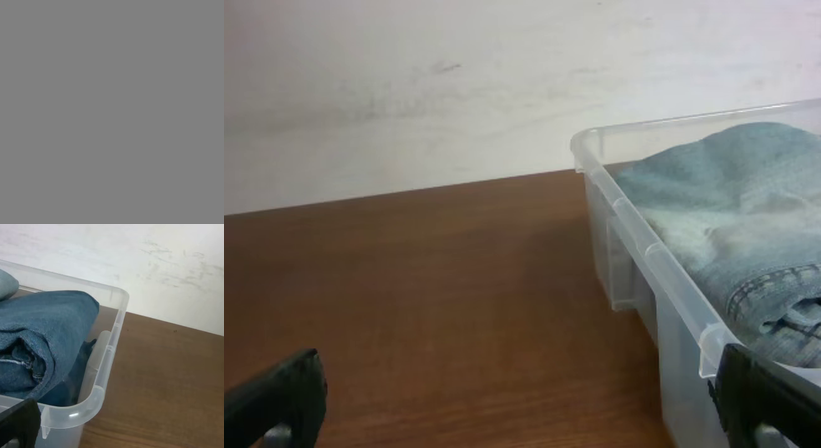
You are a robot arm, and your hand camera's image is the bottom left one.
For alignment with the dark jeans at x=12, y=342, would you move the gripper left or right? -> Pretty sure it's left.
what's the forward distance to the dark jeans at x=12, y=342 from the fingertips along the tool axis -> Approx. 0.07 meters.
